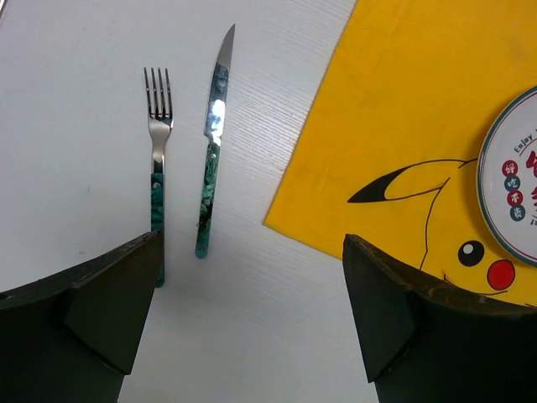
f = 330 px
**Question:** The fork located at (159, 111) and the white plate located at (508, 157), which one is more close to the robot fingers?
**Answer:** fork

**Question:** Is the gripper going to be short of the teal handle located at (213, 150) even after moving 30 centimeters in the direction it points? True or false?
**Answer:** false

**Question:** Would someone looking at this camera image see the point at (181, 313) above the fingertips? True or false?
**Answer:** false

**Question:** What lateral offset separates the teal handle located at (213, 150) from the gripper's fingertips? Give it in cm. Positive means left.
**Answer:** +4.4

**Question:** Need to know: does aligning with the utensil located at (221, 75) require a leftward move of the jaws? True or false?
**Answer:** true

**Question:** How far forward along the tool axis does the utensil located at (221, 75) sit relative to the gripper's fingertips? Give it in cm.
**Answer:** 22.5

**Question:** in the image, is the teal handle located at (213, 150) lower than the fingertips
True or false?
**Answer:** false

